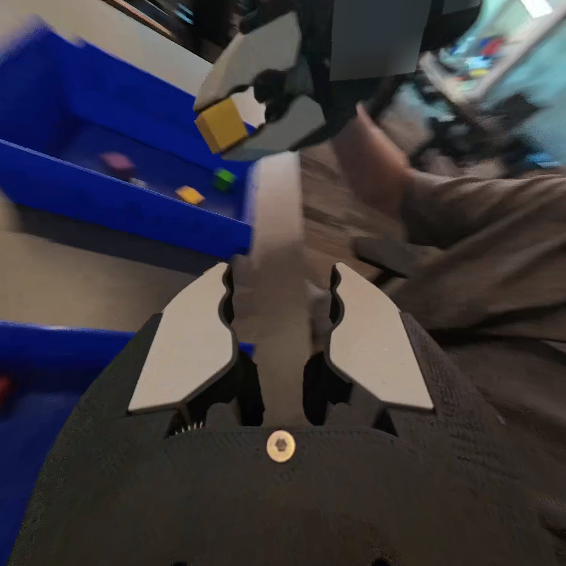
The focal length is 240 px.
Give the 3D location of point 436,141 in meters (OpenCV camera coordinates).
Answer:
(1.393, -1.286, 2.152)

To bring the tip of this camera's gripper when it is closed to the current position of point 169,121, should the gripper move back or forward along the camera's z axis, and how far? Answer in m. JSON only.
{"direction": "forward", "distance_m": 0.231}

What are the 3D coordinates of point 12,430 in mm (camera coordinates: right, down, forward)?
(-230, 126, 202)

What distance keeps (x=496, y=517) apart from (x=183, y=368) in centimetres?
7.5

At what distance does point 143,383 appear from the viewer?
6.6 cm

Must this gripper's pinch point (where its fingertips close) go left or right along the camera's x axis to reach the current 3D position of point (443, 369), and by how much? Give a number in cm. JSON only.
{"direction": "right", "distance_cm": 4.8}

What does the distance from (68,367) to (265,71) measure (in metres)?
0.305

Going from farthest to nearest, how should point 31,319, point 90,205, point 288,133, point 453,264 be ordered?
point 453,264 > point 90,205 > point 31,319 > point 288,133

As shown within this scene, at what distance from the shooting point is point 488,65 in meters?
3.165

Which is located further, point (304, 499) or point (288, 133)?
point (288, 133)

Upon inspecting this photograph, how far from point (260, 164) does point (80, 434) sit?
1.794 ft

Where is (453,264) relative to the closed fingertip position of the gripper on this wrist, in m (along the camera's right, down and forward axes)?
(0.262, -0.019, 0.219)

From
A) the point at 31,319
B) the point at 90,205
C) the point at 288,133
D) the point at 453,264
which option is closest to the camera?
the point at 288,133

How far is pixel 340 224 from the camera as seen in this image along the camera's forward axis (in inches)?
71.30

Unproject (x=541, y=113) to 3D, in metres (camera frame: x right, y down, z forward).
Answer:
(3.092, -2.025, 2.835)

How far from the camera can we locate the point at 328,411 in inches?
11.92

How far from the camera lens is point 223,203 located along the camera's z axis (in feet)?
1.376

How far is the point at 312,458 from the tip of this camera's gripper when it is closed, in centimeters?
10.6

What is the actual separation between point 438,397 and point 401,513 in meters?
0.031

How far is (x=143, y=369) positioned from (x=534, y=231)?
1.459ft

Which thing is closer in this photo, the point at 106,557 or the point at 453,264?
the point at 106,557

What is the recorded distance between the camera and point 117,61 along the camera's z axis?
315 mm

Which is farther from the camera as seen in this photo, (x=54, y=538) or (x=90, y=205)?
(x=90, y=205)

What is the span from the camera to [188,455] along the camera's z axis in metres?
0.048

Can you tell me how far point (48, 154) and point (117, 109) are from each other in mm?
117

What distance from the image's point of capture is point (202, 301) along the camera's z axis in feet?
0.315

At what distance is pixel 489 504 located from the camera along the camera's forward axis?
0.147 ft
